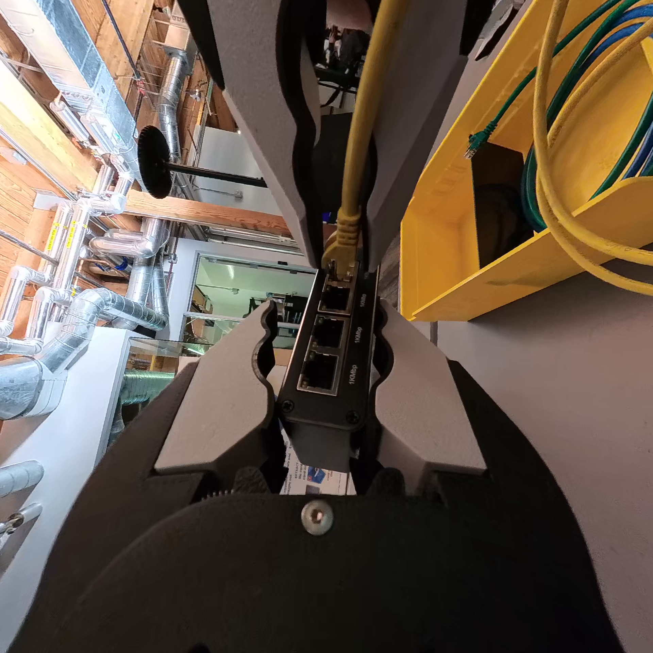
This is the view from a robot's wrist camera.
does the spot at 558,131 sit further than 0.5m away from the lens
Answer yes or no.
No.
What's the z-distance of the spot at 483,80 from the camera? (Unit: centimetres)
28.8cm.
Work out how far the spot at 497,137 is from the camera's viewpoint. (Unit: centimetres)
33.2cm.
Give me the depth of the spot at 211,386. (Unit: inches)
3.3in.
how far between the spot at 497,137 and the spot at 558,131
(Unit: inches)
2.8in.
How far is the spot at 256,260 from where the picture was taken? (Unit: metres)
4.267m.
